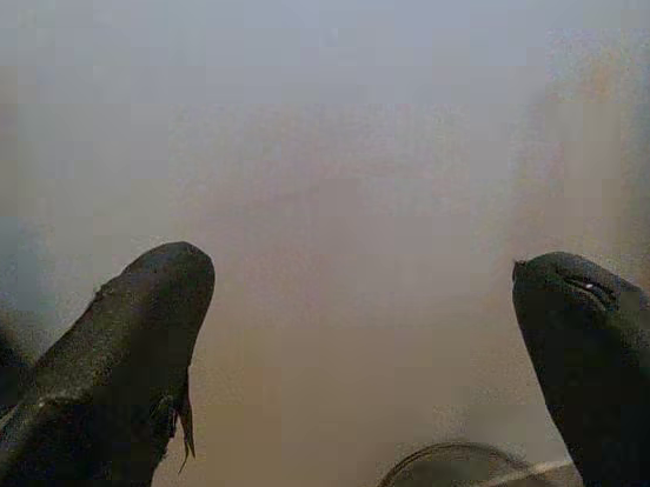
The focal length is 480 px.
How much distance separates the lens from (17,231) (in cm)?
40.5

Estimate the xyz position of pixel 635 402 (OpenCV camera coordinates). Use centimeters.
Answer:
(4.2, 2.2, 6.6)

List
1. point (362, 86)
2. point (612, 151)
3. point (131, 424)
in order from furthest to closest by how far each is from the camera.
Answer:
point (612, 151)
point (362, 86)
point (131, 424)

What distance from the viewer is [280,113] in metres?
0.399

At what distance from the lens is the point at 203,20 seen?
34.6 centimetres

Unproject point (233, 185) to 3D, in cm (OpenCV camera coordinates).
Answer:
(-8.0, -5.1, 42.6)

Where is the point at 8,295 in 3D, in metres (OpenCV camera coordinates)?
(-0.285, 0.047, 0.435)

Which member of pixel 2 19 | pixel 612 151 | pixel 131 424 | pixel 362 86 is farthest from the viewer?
pixel 612 151

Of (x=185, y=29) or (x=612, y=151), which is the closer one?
(x=185, y=29)

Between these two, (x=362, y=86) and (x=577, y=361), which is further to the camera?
(x=362, y=86)

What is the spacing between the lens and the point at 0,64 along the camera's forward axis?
334 millimetres

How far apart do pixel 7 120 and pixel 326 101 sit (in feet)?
0.797

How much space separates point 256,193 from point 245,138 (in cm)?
5.4

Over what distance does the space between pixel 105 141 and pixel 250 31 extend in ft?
0.469

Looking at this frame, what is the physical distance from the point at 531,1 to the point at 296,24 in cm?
19.5

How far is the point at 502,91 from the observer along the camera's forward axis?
0.432m

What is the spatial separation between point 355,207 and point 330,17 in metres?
0.174

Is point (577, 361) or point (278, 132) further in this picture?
point (278, 132)

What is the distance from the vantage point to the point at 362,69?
394mm

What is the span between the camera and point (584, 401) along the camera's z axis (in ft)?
0.254

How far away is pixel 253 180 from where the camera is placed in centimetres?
42.8

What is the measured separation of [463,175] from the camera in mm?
474

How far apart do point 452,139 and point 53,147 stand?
1.112 feet
